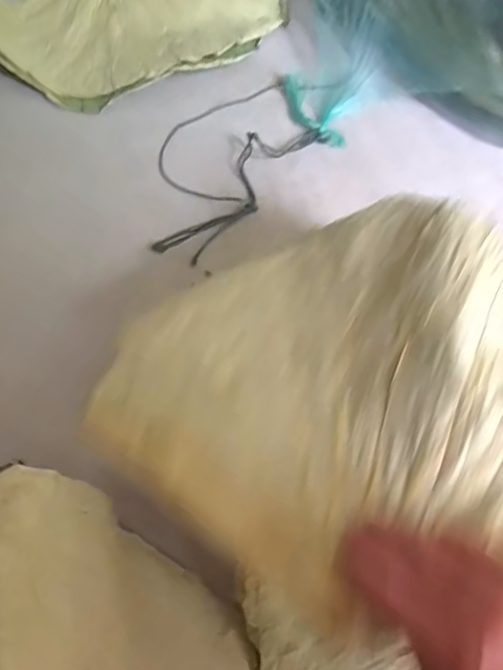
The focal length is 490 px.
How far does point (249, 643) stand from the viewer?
1.387 ft

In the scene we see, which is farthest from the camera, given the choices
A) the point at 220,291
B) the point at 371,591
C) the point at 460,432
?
the point at 220,291

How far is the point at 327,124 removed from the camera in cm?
69.6

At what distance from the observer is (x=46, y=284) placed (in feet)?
1.959

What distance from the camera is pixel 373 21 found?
2.268 feet

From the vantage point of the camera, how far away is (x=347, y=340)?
0.382 meters

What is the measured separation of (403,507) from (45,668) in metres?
0.215

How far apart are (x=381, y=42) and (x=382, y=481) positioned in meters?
0.652

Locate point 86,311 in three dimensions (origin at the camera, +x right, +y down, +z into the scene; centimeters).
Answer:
(-22.4, -3.1, 65.2)

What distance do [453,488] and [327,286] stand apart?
0.179 m

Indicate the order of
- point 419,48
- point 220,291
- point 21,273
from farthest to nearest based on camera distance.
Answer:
point 419,48, point 21,273, point 220,291

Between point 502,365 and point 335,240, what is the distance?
16.4 centimetres

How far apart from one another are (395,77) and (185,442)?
64.0 centimetres

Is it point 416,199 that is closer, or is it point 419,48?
point 416,199

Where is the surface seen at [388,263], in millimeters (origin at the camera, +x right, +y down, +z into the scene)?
(109, -57, 390)

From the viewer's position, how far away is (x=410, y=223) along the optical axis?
0.393m

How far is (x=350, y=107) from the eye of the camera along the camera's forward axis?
712 mm

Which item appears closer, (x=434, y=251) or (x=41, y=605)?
(x=41, y=605)

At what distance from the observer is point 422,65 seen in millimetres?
699

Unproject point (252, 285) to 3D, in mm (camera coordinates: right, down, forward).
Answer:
(1, -44, 428)

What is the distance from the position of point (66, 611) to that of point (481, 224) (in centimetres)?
37.8

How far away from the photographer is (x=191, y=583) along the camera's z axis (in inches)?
17.12
